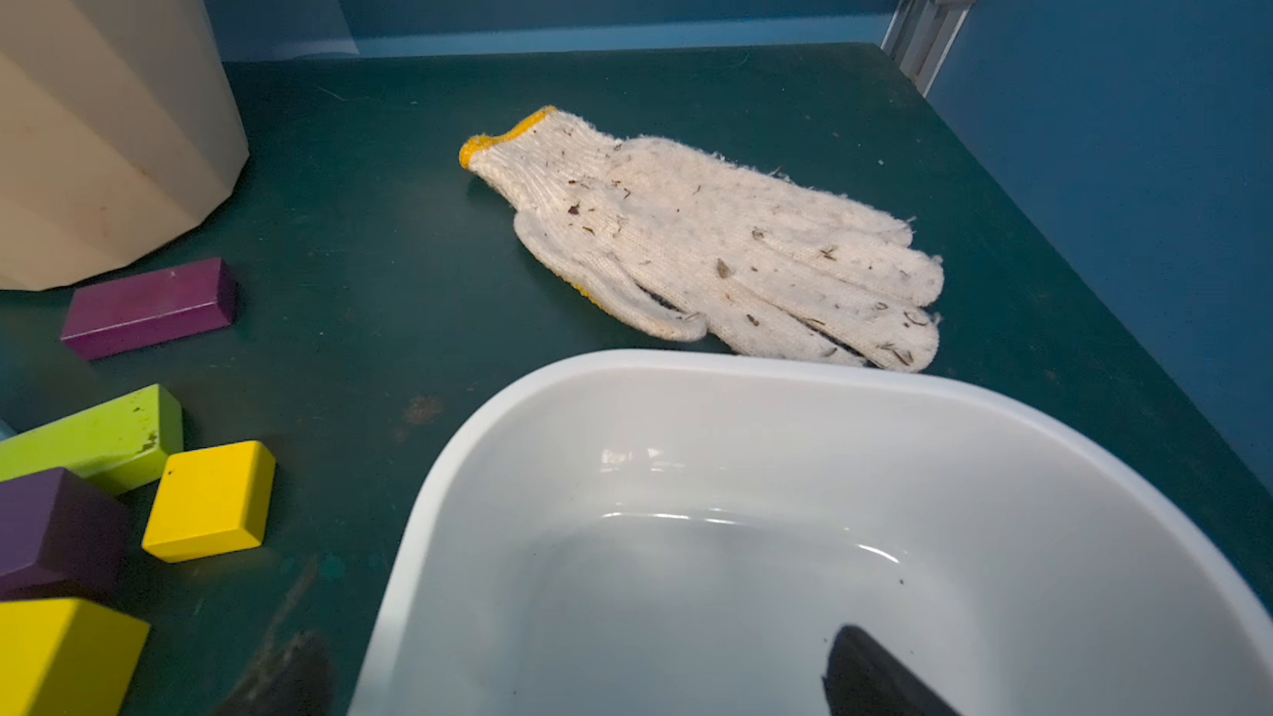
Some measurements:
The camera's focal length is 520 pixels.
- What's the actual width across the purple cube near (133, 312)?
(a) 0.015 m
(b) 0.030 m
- b
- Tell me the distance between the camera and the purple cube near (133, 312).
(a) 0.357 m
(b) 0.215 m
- b
